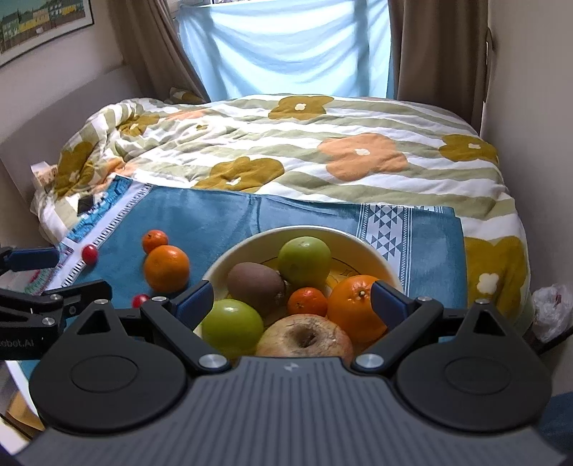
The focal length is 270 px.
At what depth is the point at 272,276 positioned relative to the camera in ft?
0.821

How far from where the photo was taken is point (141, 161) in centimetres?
101.2

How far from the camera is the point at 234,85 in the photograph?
1560 millimetres

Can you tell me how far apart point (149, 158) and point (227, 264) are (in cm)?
97.0

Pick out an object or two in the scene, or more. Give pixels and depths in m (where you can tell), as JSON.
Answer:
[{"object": "plastic bag", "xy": [552, 308]}, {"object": "cream bowl", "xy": [362, 247], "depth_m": 0.271}, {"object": "kiwi", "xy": [256, 285], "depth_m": 0.244}, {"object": "russet apple", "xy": [304, 339], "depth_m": 0.178}, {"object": "small mandarin", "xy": [308, 302], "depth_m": 0.227}]

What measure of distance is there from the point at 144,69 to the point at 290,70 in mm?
1026

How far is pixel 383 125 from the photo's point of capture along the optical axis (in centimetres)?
91.4

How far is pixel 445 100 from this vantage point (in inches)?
43.39

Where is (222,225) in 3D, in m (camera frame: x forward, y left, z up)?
(0.368, 0.095, -0.006)

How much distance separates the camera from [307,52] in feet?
4.306

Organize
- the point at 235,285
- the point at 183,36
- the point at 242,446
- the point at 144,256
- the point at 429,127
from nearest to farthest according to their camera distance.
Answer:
1. the point at 242,446
2. the point at 235,285
3. the point at 144,256
4. the point at 429,127
5. the point at 183,36

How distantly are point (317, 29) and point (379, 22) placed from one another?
34.4 centimetres

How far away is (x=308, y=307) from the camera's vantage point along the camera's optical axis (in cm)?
22.5

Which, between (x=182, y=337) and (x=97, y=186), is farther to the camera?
(x=97, y=186)

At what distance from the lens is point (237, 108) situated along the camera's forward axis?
1.210 metres

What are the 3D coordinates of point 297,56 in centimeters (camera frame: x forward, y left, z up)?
(134.0, -4.5, 95.5)

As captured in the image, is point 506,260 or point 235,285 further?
point 506,260

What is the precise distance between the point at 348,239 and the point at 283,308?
10.0 centimetres
